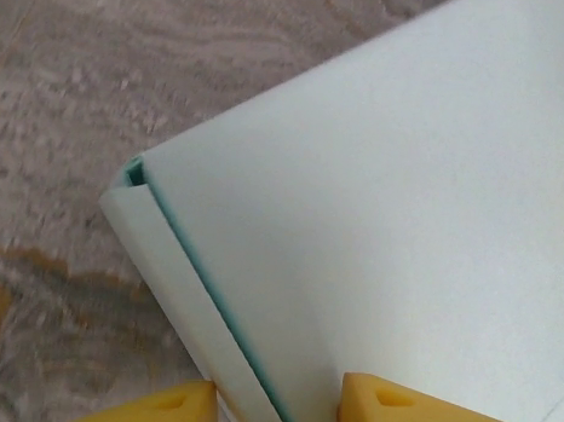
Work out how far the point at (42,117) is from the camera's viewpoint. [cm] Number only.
11.0
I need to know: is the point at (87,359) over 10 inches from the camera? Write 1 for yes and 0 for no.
0
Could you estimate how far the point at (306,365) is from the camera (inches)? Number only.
3.6
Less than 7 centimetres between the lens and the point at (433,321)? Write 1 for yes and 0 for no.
0
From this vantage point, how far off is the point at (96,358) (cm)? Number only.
11.2
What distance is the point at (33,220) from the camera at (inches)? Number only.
4.2
